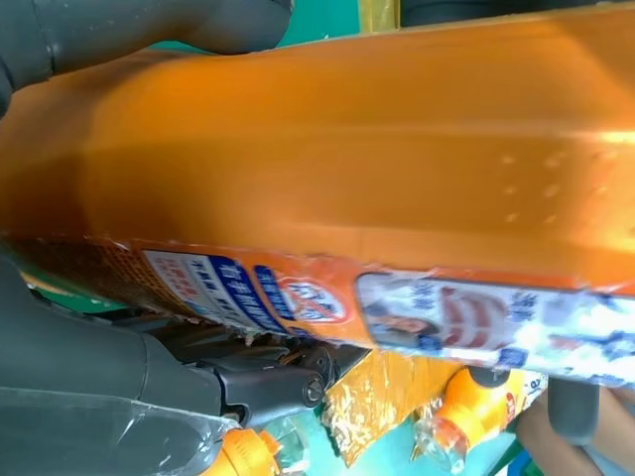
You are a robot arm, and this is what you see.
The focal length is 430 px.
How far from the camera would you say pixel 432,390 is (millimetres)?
476 millimetres

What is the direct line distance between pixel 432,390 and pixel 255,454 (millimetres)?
253 millimetres

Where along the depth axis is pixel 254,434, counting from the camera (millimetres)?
291 millimetres

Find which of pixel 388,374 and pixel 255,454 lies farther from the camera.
pixel 388,374

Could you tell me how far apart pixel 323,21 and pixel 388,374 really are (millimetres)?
314 millimetres

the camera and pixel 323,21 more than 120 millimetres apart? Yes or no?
yes

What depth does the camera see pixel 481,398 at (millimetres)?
448 millimetres

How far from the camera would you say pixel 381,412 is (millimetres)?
428 millimetres

